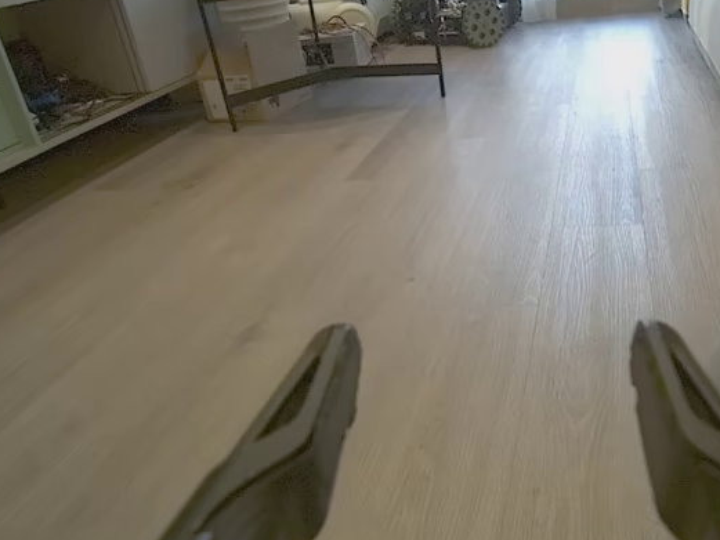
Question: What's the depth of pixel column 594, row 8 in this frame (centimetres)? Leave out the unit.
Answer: 348.0

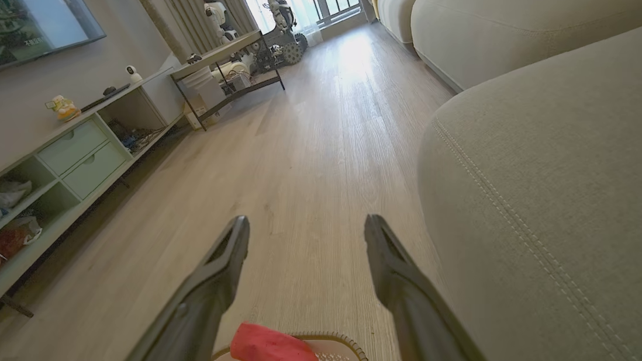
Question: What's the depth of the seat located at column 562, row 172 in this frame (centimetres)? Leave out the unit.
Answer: 26.2

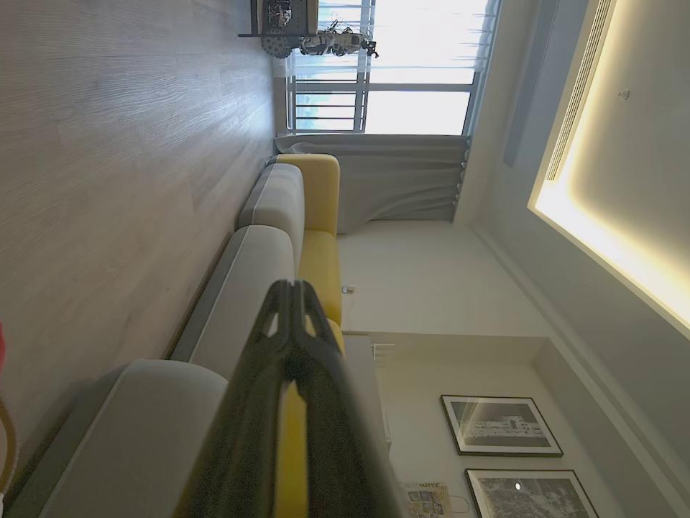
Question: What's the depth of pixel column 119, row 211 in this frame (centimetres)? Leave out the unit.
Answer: 80.9

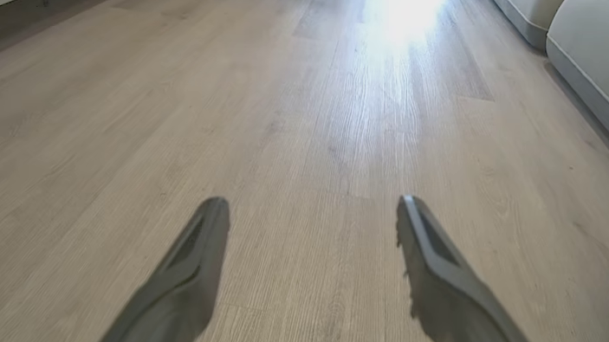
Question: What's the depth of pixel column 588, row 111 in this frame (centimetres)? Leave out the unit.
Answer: 135.5

